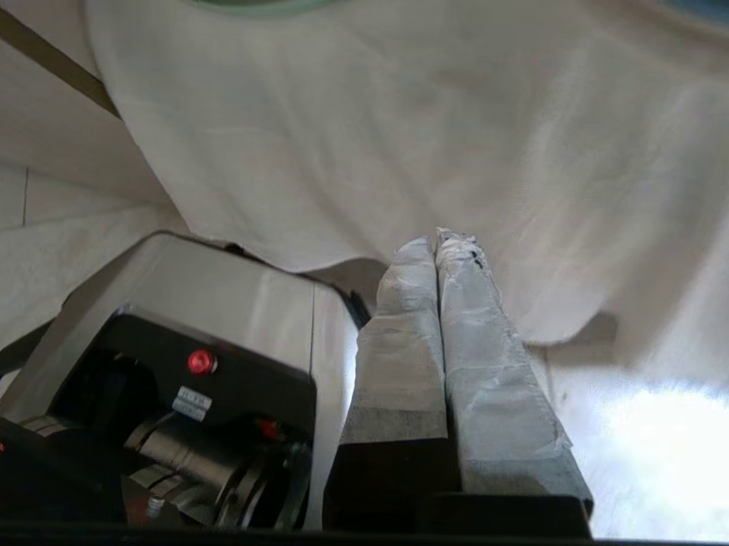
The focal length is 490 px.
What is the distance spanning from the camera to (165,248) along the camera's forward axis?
580 millimetres

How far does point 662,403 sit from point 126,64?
0.715m

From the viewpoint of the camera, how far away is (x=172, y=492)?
1.213ft

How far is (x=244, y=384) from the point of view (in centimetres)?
51.5

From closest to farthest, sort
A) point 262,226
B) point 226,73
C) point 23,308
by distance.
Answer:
point 226,73 < point 262,226 < point 23,308

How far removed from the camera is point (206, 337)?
1.758ft

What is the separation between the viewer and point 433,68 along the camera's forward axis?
26.6 centimetres

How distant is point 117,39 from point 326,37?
15.7 centimetres

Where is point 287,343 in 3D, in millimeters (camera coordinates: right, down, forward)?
(-78, 73, 508)

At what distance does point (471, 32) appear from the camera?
0.254 m

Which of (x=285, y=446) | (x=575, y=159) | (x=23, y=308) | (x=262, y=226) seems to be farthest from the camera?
(x=23, y=308)

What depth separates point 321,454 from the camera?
1.597 ft

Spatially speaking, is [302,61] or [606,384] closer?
[302,61]

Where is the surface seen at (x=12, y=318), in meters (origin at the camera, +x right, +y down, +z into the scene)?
(-0.652, 0.084, 0.943)

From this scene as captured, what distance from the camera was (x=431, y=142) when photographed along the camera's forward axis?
0.932ft

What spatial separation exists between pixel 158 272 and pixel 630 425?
0.635 meters

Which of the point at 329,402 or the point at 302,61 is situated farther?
the point at 329,402

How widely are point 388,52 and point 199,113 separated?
143mm

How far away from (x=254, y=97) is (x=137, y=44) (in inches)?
3.56

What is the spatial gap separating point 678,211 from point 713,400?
1.784 ft

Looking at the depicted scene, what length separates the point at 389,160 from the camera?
30.5 cm

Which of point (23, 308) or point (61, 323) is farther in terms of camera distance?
point (23, 308)

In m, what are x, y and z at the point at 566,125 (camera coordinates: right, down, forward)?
(0.101, -0.074, 0.237)
